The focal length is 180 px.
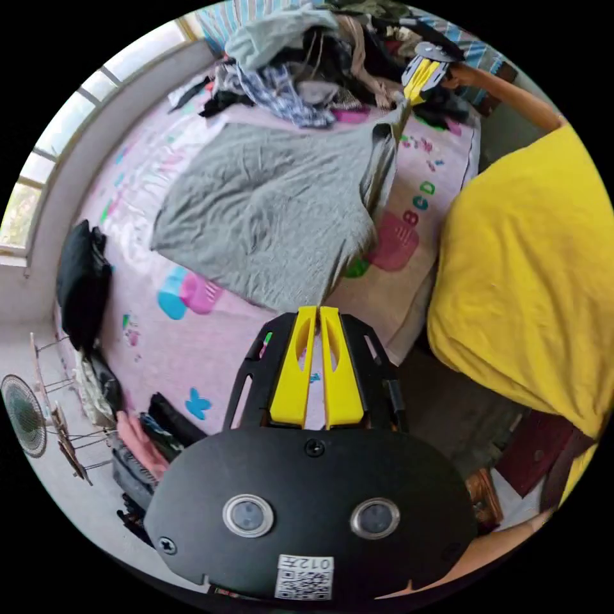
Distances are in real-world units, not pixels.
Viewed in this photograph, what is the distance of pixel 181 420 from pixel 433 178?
1.241 meters

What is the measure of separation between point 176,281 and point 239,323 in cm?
28.3

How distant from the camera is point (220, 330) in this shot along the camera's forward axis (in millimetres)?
490

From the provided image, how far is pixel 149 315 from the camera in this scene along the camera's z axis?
518 mm

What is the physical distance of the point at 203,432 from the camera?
50.3 cm

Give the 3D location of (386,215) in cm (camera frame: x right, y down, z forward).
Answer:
(20.9, -26.4, 42.2)

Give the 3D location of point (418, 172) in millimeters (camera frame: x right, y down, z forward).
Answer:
(374, -479, 434)

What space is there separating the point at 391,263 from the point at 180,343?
2.260 ft

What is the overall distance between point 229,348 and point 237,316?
3.86 inches

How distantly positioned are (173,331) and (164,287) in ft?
0.523

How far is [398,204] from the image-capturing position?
43.4 cm

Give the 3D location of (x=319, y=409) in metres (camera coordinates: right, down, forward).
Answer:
(0.028, 0.271, 0.463)

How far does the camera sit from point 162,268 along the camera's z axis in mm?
511

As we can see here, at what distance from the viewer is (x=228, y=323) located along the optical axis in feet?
1.599

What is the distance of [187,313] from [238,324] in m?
0.191

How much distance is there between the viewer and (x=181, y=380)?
507 millimetres

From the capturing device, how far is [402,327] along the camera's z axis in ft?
1.423

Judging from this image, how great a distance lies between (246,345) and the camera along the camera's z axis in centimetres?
48.3
